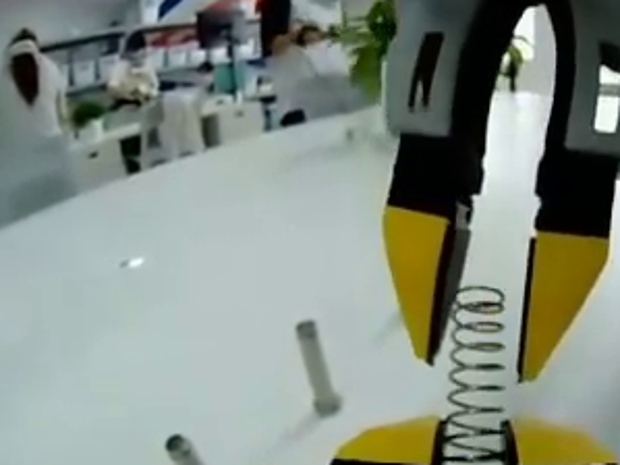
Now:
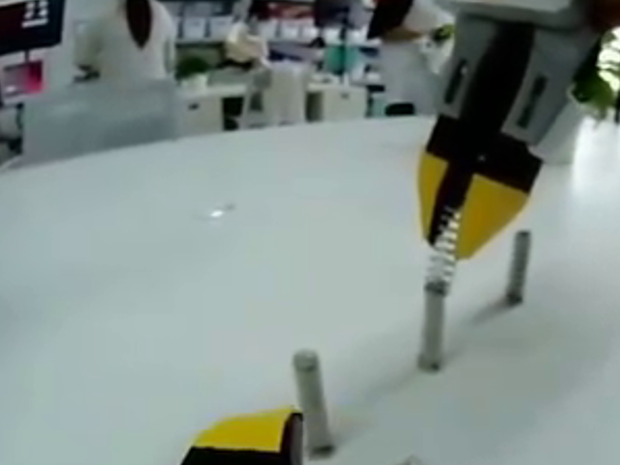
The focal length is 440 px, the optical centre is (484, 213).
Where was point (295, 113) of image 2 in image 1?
[193, 141]
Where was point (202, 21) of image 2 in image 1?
[90, 64]
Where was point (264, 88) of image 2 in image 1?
[158, 122]
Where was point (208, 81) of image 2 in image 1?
[103, 126]
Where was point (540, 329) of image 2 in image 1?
hidden
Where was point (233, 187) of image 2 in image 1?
[127, 240]
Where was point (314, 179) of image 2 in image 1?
[205, 214]
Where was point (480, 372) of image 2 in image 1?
[382, 404]
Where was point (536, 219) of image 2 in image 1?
hidden
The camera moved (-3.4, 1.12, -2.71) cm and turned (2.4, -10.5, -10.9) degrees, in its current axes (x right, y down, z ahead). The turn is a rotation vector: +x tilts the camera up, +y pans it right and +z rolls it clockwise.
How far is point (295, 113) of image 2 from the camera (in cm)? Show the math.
In image 1: (193, 141)
Lens distortion: too large to triangulate
Depth by eye ≈ 269.2 cm
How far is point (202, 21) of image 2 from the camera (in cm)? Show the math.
In image 1: (90, 64)
Lens distortion: too large to triangulate
Depth by eye ≈ 353.7 cm
